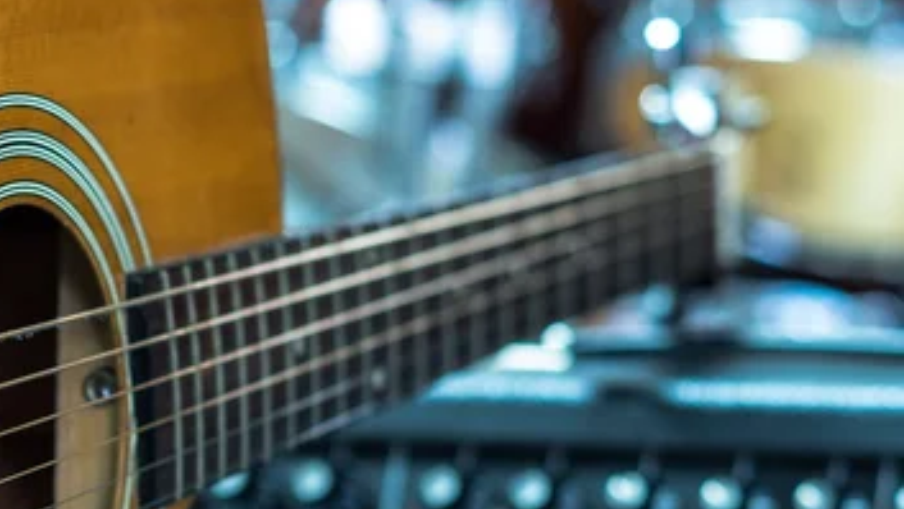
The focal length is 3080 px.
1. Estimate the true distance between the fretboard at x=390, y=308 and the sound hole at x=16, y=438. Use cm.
roughly 14.1 centimeters
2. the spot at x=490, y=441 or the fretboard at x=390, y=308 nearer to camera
the fretboard at x=390, y=308
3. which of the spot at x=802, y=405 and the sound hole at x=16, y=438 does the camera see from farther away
the spot at x=802, y=405
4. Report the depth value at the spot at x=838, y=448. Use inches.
roughly 38.1 inches
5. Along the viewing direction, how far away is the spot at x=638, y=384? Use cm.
roughly 97.9 centimeters
